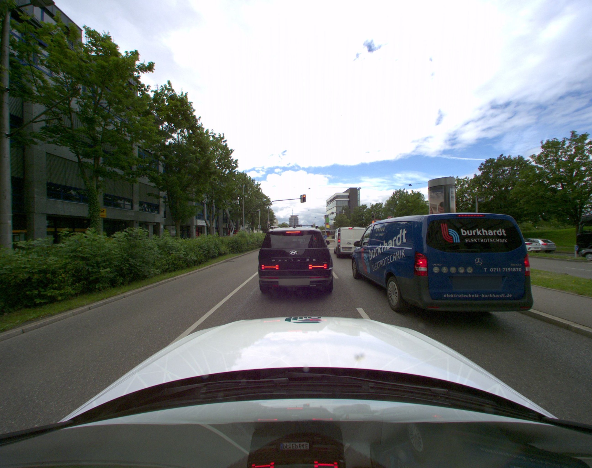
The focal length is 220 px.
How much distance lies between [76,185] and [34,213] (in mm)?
3191

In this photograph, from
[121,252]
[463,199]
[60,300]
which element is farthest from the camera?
[463,199]

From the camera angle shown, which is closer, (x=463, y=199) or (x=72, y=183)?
(x=72, y=183)

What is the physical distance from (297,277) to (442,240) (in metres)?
2.95

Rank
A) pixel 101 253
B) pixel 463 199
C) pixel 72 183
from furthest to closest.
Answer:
pixel 463 199
pixel 72 183
pixel 101 253

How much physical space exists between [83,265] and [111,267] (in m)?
0.63

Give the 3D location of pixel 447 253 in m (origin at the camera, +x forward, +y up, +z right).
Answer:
(3.40, -0.31, 2.26)

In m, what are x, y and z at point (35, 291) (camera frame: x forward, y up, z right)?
(4.82, -1.26, -5.76)

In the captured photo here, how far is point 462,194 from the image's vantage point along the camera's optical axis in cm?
3235

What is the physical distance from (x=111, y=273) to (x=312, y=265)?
5857 millimetres

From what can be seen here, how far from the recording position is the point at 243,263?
507 inches

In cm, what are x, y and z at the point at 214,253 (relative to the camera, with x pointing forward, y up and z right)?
(1406, -131, -545)

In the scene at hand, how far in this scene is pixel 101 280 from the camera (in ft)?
20.0

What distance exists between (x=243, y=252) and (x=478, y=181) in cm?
3765

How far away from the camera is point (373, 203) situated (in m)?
58.9

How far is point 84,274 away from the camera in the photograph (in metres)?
5.85

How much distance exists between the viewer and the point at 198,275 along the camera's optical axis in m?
9.13

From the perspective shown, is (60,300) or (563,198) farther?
(563,198)

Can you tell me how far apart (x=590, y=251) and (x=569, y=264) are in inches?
173

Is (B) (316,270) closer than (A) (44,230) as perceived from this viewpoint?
Yes

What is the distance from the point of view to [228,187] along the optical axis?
2664cm

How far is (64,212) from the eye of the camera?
14.4 m

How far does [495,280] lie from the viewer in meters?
3.32
